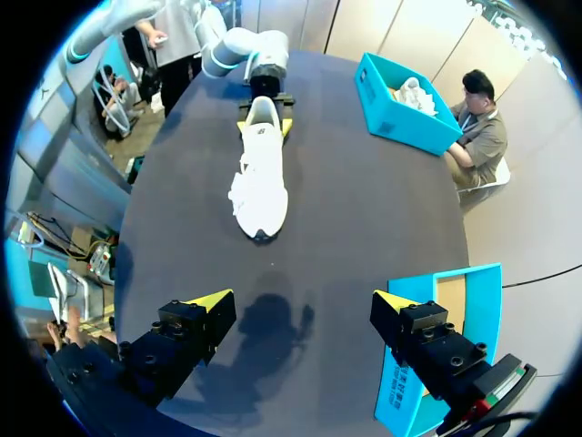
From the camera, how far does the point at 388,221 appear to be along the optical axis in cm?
41.7

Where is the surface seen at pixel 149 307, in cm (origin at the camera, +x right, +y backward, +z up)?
(-32.9, -27.9, -17.7)

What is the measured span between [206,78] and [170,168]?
0.441 metres

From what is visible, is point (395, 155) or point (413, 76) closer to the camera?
point (395, 155)

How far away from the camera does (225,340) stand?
294 mm

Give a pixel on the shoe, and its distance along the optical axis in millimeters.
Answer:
(259, 182), 316 millimeters

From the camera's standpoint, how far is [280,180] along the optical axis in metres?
0.344

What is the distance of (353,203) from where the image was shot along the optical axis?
41.7 cm

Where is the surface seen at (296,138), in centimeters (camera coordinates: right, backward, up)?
(-2.1, -45.0, 21.4)

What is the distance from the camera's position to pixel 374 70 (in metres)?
0.429

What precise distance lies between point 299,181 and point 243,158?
136mm

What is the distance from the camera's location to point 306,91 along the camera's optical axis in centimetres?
52.5

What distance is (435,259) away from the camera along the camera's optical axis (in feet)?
1.338

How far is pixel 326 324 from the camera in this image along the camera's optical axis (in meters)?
0.331

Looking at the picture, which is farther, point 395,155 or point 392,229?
point 395,155

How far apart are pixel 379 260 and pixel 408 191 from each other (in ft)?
0.706

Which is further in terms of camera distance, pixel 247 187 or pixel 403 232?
pixel 403 232

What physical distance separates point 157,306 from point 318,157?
49.9cm
